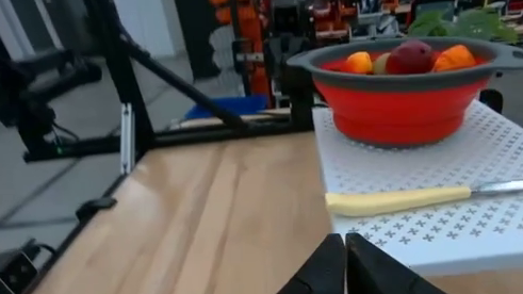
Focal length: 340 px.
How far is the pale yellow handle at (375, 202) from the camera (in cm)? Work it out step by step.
True size ≈ 10.6 cm
Edge pixels: (327, 205), (465, 198)
Size in pixels = sqrt((465 - 327)^2 + (205 - 198)^2) = 138 px
Depth = focal length * true size / size in pixels = 340 * 10.6 / 138 = 26.1 cm
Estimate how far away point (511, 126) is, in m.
0.365
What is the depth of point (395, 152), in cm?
33.7
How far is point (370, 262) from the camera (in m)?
0.081
